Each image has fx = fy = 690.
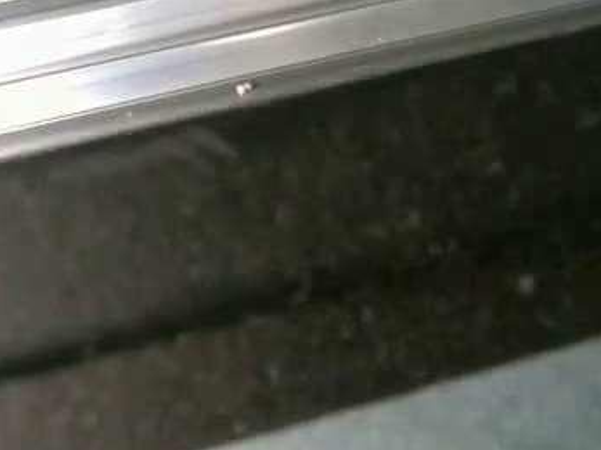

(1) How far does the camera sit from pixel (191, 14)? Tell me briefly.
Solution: It's 21.4cm away.
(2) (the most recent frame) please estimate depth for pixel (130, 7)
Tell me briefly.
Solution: About 21.4cm.
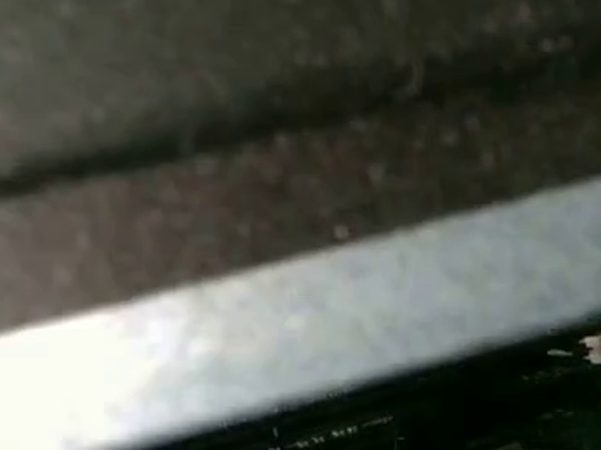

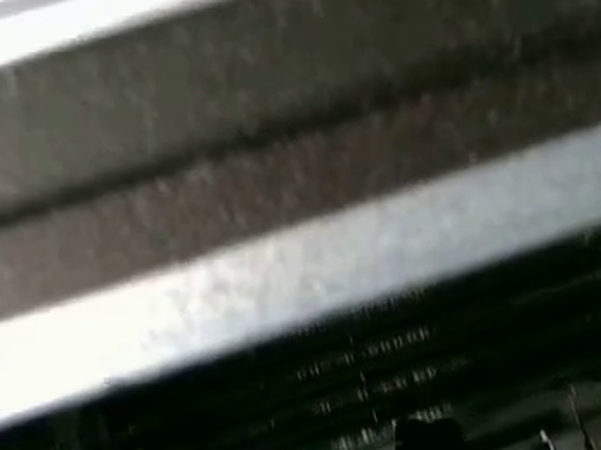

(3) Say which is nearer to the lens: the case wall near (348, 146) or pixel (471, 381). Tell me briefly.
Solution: Should be the case wall near (348, 146).
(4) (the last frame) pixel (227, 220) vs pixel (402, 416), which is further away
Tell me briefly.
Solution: Probably pixel (402, 416).
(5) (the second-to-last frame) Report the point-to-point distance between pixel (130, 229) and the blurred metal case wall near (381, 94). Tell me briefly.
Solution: Just about 1.1cm.
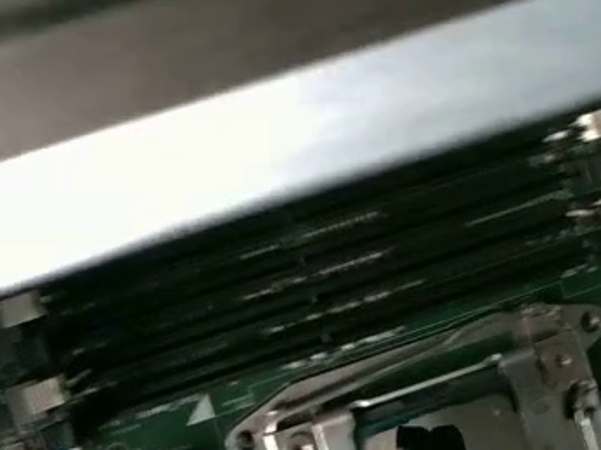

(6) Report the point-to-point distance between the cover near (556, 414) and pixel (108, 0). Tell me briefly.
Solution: Estimated: 17.0cm.
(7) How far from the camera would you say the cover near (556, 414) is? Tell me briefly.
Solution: Approximately 17.1cm.
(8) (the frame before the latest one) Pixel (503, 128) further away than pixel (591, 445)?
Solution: Nope.
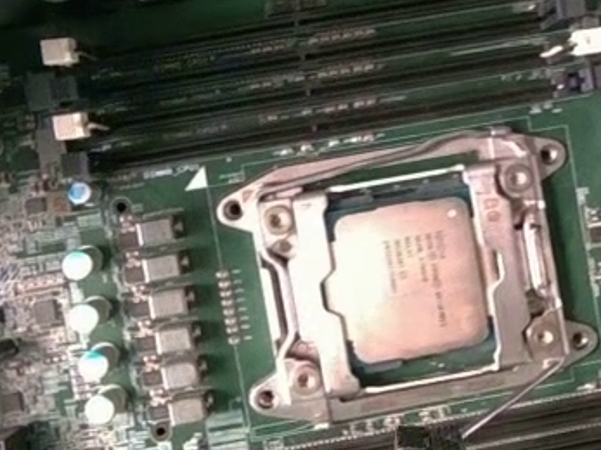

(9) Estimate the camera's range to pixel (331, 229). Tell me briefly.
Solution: Depth: 19.6cm.
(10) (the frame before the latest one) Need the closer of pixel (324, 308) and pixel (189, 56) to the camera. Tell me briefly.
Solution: It's pixel (189, 56).
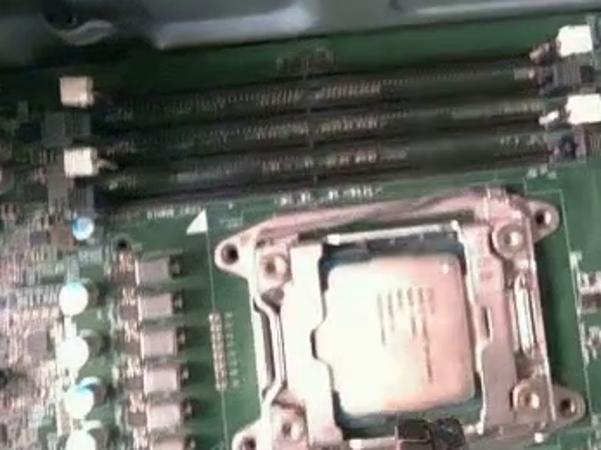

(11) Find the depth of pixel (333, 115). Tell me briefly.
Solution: Maybe 20.6cm.
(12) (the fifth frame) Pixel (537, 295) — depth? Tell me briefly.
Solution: Its depth is about 19.4cm.
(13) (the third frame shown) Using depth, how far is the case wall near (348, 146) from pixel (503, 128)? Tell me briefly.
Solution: ~0.9cm
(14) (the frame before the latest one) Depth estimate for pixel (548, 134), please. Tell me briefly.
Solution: I'd estimate 19.6cm.
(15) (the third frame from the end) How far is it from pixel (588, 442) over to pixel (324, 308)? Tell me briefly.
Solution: Approximately 7.5cm.
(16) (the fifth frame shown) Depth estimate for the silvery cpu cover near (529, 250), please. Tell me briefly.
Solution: That's 19.3cm.
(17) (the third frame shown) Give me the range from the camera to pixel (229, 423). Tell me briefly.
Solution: 18.4cm from the camera.
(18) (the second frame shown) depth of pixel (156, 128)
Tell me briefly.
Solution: Depth: 2.6cm.
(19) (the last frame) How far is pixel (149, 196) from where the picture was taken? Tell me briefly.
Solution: Roughly 21.1cm.
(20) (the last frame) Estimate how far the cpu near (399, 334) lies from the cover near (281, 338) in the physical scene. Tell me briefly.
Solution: About 3.4cm, straight-line.
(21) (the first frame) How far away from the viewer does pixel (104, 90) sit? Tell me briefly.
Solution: Pixel (104, 90) sits about 21.3cm away.
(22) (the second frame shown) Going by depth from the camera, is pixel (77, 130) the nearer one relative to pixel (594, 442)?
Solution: Yep.
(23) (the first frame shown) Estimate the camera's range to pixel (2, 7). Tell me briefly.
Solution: Pixel (2, 7) sits about 21.5cm away.
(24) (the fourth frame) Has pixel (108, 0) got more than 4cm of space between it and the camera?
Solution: Nope.
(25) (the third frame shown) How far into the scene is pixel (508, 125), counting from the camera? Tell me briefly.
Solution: I'd estimate 3.7cm.
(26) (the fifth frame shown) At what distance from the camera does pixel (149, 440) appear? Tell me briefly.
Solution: About 21.0cm.
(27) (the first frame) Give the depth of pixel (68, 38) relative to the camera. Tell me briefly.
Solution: 21.5cm.
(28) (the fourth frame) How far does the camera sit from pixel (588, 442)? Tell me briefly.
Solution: Depth: 17.1cm.
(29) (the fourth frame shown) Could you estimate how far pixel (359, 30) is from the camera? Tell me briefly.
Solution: 2.9cm or so.
